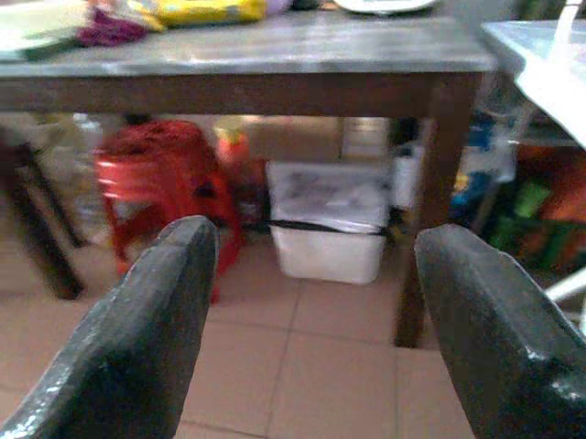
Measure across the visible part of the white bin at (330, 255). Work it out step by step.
True span ≈ 29.1 cm
Edge pixels: (277, 251), (379, 260)
Span in pixels = √((379 - 277)² + (260 - 251)²) = 102 px
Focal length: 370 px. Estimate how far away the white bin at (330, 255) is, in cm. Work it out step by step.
Depth = focal length · true span / span in pixels = 370 · 29.1 / 102 = 105.6 cm
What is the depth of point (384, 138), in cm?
110.1
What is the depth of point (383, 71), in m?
0.518
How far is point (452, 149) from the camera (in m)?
0.580
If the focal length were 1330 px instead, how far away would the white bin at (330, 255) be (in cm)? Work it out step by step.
Depth = focal length · true span / span in pixels = 1330 · 29.1 / 102 = 379.4 cm
